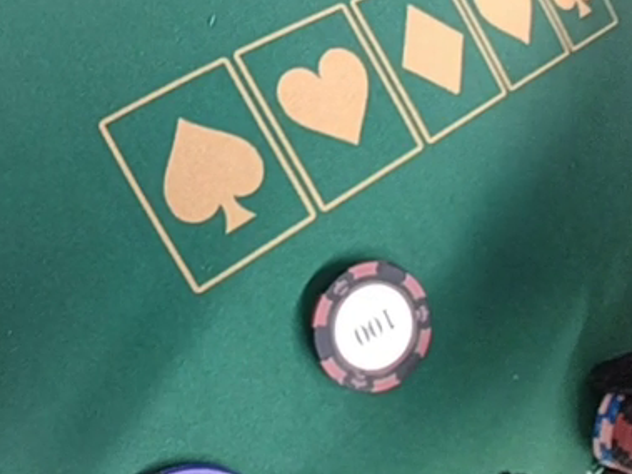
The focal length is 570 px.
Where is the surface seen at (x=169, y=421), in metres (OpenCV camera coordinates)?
(-0.042, 0.053, 0.153)

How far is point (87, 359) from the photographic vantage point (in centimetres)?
14.5

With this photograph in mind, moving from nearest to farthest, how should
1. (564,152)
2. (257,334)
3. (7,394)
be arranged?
1. (7,394)
2. (257,334)
3. (564,152)

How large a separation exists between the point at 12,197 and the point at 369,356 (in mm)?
112

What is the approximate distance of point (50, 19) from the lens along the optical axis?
5.61 inches

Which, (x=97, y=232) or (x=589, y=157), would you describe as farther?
(x=589, y=157)

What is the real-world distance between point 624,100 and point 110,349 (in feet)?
0.762

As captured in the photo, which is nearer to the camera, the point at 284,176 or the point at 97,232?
the point at 97,232

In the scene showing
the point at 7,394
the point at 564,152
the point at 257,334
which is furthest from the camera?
the point at 564,152

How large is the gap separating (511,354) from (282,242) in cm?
9.6

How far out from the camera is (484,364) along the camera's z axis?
19.3 cm

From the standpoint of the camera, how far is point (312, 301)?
170 millimetres

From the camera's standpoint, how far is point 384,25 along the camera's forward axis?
18.2cm

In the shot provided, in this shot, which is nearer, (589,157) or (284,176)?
(284,176)

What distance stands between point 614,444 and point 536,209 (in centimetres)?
9.8

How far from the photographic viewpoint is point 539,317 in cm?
20.4

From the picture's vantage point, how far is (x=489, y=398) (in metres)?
0.194

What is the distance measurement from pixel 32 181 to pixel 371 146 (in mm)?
103

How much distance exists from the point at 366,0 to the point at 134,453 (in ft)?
0.524

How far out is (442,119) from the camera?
189mm

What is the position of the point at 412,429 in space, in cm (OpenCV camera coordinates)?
(3.2, 6.5, 18.2)

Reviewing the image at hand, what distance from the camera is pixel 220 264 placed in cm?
16.0

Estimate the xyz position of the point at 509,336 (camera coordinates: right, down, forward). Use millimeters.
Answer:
(70, 37, 198)
